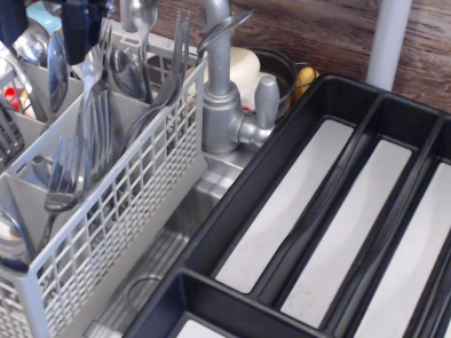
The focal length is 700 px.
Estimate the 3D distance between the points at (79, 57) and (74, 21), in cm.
2.9
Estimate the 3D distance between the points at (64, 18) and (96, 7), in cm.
2.1
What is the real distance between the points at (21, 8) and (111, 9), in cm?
7.9
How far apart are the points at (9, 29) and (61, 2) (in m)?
0.063
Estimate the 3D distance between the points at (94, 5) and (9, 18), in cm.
7.2
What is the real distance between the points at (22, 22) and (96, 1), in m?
0.081
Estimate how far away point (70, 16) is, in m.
0.418
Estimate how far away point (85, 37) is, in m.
0.429
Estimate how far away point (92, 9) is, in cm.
42.0
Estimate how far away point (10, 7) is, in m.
0.452
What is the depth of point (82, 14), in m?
0.415
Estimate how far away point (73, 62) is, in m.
0.446
